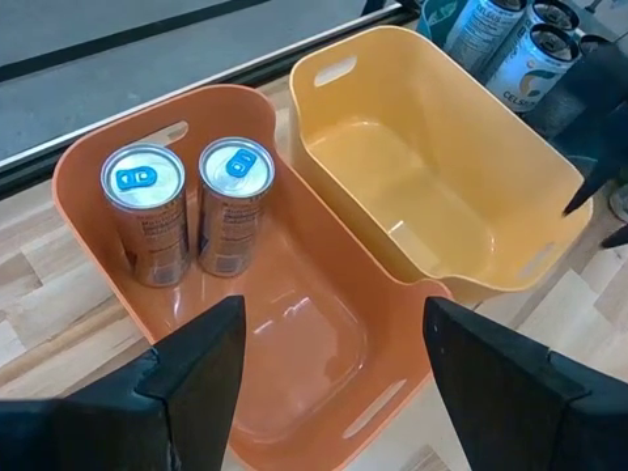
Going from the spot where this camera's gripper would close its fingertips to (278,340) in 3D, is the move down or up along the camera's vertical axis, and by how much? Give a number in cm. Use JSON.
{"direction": "down", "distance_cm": 7.3}

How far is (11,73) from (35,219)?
1.430 m

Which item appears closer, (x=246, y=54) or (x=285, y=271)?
(x=285, y=271)

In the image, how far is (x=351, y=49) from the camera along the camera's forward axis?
0.428 metres

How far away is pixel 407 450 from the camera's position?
1.185 feet

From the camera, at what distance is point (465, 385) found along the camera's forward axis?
0.086m

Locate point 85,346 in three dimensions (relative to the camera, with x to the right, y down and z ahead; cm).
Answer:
(-18.7, 9.0, 33.6)

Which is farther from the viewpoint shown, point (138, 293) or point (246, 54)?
point (246, 54)

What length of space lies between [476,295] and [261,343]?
18.4 centimetres

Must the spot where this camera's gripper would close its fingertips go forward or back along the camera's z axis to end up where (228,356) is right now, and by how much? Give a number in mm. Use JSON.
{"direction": "back", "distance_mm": 24}

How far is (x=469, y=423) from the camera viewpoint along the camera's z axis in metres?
0.084

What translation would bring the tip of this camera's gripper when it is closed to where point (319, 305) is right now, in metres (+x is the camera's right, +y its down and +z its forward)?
(-0.001, 0.046, 0.288)

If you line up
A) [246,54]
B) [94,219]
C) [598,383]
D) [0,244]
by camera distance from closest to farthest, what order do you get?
[598,383] < [94,219] < [0,244] < [246,54]

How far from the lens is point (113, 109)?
4.785 feet

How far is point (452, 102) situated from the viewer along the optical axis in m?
0.454

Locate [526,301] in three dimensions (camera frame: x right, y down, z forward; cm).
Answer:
(23.0, 7.2, 46.6)

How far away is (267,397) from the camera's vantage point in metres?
0.349

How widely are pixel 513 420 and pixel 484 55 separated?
1.633ft

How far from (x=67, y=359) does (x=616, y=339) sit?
1.798 feet

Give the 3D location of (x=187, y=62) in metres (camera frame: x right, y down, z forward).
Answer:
(-0.498, -0.681, 1.648)

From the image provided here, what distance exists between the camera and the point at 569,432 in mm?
58

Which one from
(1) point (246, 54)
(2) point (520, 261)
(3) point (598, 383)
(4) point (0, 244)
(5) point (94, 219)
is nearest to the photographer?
(3) point (598, 383)

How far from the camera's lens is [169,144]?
35.1 cm

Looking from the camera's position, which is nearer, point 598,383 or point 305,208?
point 598,383

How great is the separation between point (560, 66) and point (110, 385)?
486 millimetres

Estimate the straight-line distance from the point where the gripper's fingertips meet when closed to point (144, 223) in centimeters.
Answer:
20.0

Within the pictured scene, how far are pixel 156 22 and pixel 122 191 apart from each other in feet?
5.755
